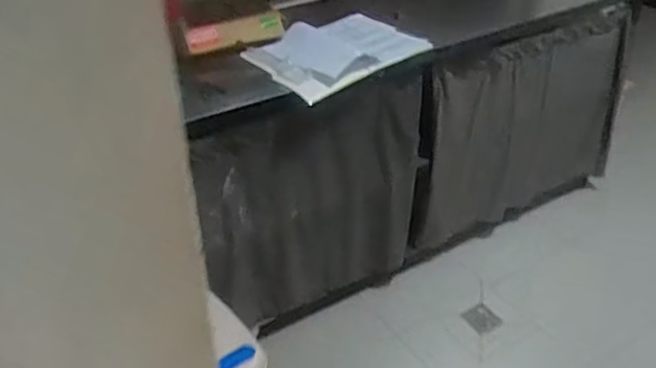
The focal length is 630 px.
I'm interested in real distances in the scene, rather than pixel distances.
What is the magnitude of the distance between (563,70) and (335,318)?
1.05m

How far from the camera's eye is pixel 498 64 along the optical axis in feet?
6.01

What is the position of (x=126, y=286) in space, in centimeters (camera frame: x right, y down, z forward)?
(-15.1, 7.7, 46.6)

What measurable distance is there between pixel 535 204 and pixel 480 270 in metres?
0.42

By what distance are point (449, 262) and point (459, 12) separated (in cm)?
85.7

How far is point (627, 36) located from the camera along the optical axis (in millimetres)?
2133

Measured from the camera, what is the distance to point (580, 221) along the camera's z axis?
7.625 feet

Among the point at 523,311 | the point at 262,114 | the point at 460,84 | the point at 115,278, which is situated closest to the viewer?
the point at 115,278

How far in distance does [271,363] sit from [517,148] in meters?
1.04

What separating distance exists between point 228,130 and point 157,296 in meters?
0.95

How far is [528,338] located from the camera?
193.3cm

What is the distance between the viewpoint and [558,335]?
197.1cm

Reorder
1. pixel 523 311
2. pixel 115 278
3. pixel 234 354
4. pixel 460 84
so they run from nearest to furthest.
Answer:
pixel 115 278
pixel 234 354
pixel 460 84
pixel 523 311

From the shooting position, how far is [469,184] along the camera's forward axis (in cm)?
202.6

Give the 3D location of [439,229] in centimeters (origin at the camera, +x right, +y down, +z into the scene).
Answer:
(36.2, 14.8, 206.1)

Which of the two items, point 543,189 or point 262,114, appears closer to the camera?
point 262,114

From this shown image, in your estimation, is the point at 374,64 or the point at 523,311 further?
the point at 523,311

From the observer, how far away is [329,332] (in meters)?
1.84

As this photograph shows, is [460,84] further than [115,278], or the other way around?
[460,84]

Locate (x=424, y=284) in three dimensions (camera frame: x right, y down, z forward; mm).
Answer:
(308, 324, 2041)

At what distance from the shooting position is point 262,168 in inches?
60.87

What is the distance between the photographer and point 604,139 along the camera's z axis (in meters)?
2.35

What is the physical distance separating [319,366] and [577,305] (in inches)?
34.55
